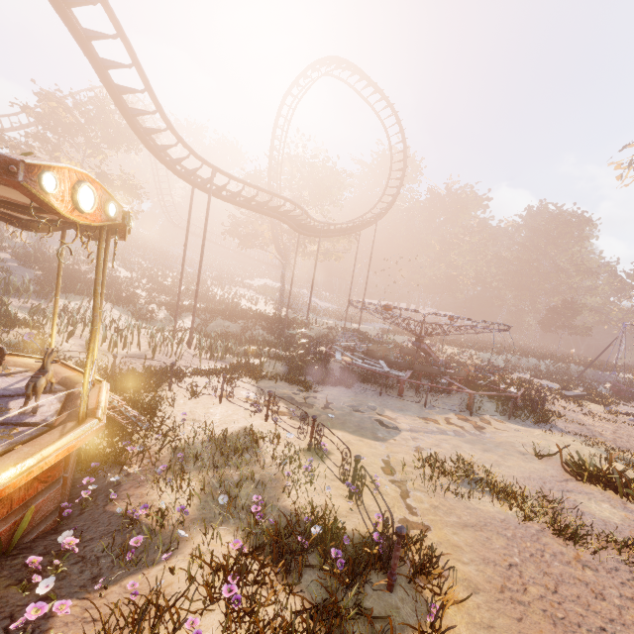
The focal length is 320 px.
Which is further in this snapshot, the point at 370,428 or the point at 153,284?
the point at 153,284

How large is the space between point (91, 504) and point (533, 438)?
1399 cm

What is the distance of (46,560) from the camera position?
4414 millimetres

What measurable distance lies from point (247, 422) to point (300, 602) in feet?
18.5

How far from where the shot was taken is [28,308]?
17.3m

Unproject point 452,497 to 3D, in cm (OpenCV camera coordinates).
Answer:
(311, 416, 729)

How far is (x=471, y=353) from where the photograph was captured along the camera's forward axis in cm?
3250

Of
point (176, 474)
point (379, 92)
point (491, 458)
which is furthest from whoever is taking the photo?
point (379, 92)

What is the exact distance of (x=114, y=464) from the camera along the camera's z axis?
283 inches

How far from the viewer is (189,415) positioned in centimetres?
953

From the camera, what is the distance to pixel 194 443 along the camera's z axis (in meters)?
8.23

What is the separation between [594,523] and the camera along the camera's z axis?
705 centimetres

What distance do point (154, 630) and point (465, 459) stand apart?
28.3 ft

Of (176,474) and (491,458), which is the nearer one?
(176,474)

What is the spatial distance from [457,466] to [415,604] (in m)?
4.35

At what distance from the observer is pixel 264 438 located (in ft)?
27.6

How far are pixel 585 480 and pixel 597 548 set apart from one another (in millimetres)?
4110

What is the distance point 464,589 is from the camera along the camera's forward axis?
482 centimetres

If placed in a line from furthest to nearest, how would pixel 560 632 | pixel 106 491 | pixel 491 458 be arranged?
pixel 491 458, pixel 106 491, pixel 560 632

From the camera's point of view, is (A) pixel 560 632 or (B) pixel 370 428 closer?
(A) pixel 560 632

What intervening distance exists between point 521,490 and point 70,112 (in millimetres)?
37895

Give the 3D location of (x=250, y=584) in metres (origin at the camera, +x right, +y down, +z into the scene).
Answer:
(-0.87, 3.48, 4.12)

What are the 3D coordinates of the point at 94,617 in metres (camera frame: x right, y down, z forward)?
(-2.62, 3.54, 3.73)
